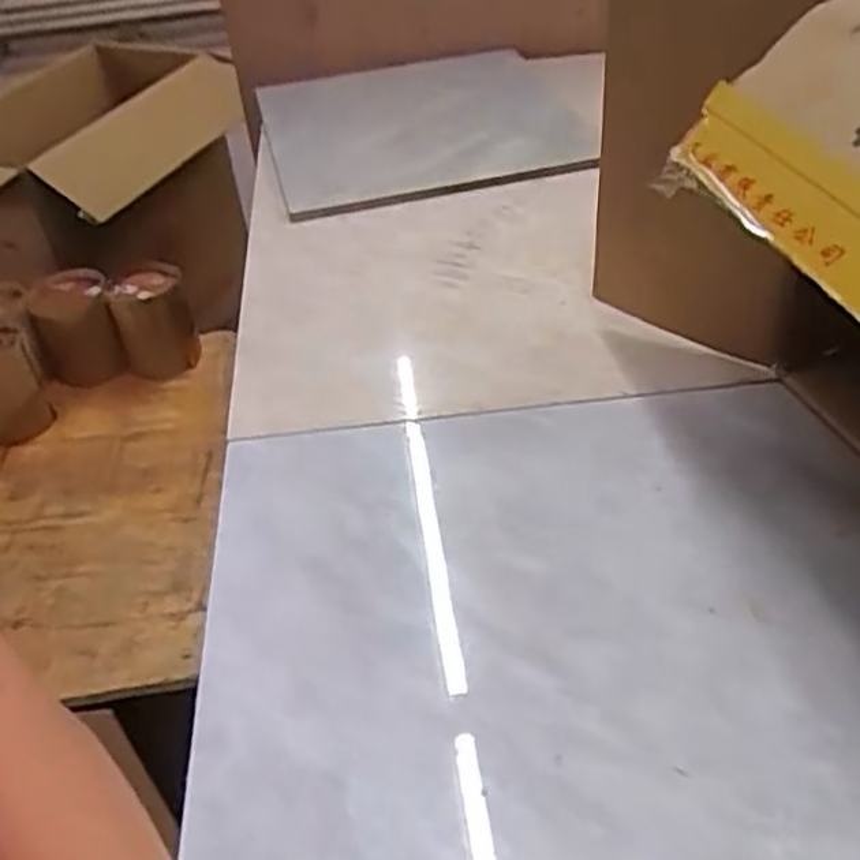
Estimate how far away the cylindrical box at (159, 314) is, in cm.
104.6
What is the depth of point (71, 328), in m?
1.005
